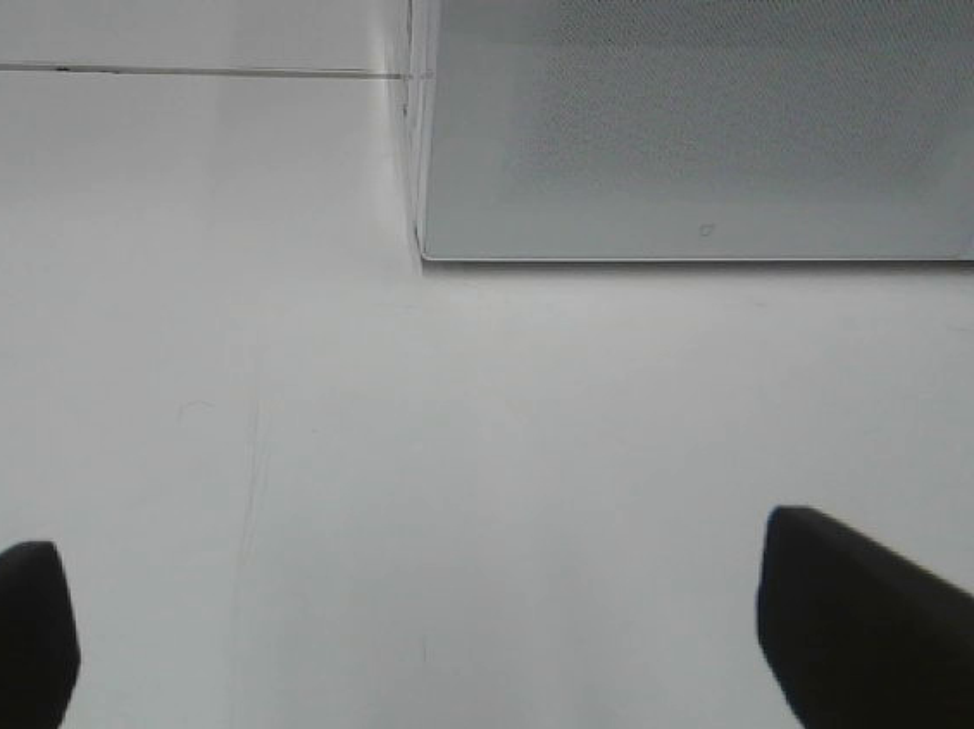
L/R offset from the jaws to the microwave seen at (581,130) = Right 9.4 centimetres.
axial distance tip to the microwave = 37.9 centimetres.
